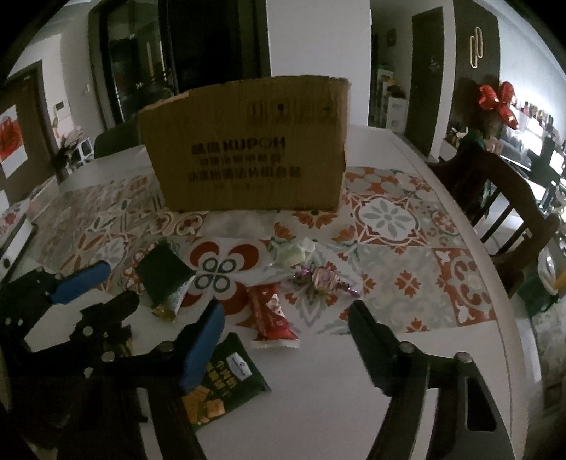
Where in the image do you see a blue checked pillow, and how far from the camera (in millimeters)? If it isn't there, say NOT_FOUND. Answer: NOT_FOUND
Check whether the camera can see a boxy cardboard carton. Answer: yes
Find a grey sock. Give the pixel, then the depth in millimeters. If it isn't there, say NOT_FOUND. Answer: NOT_FOUND
